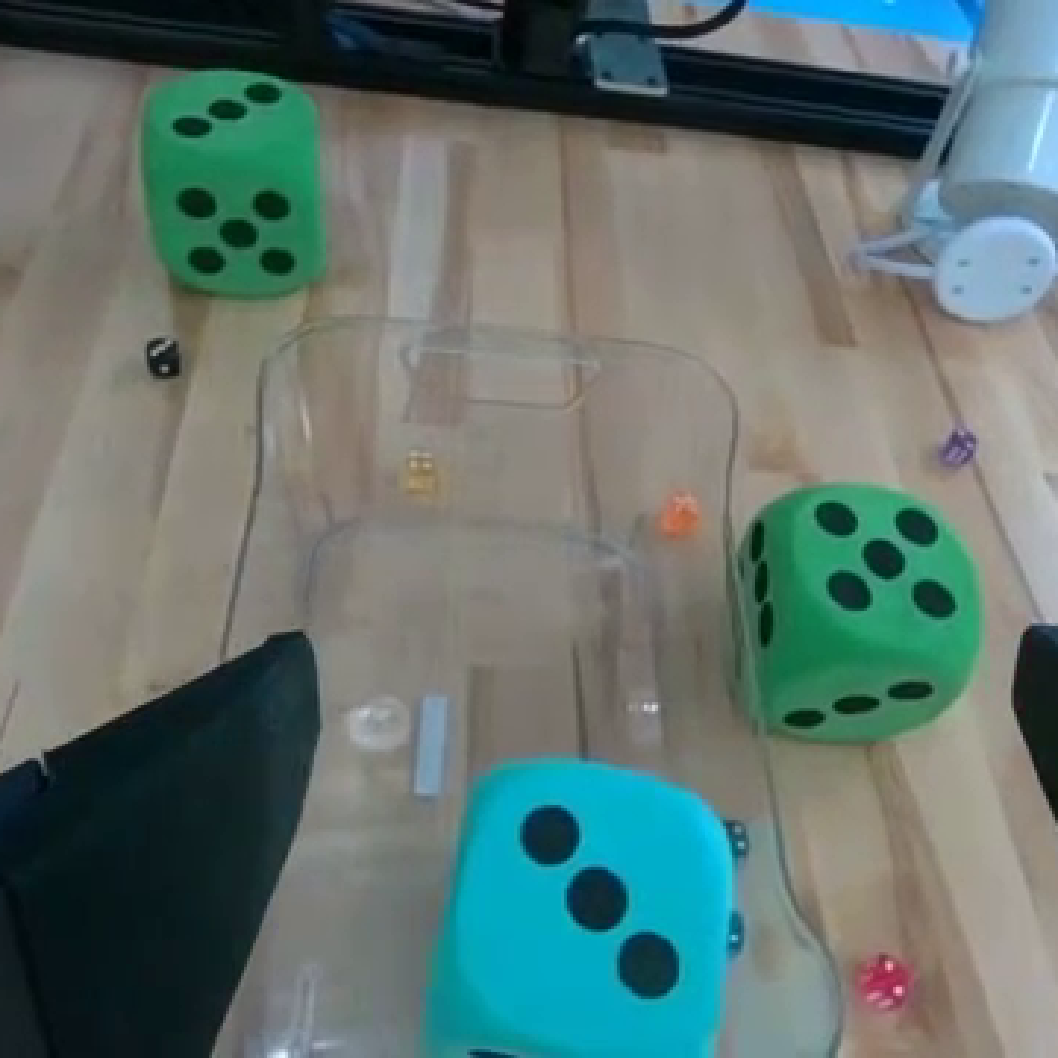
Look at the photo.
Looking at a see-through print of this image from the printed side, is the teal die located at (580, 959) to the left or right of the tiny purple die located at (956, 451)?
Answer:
left
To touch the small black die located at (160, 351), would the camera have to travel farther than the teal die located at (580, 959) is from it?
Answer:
yes
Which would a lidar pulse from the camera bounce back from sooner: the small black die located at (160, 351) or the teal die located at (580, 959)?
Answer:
the teal die
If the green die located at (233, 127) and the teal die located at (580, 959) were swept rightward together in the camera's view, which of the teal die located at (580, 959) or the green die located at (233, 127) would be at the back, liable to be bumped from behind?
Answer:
the green die
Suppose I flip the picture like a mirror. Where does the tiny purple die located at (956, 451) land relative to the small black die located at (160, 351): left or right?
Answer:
left
